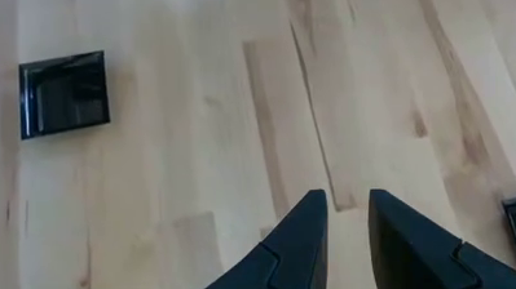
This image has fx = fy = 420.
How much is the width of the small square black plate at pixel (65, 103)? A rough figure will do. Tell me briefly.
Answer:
Just about 0.06 m.
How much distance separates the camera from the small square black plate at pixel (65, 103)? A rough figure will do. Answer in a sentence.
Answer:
That's 0.31 m.
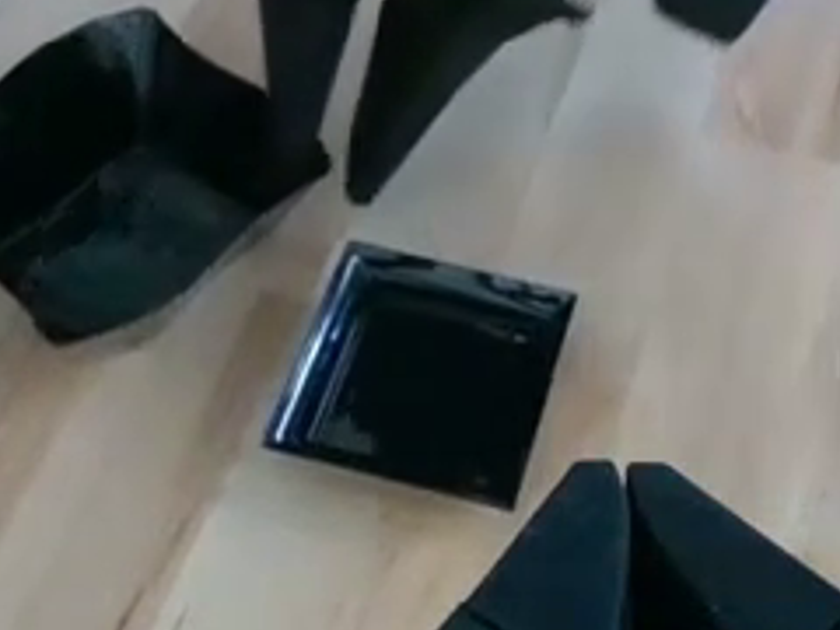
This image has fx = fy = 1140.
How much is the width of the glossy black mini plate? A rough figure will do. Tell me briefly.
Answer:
Just about 0.06 m.
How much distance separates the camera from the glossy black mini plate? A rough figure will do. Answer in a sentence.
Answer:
That's 0.28 m.
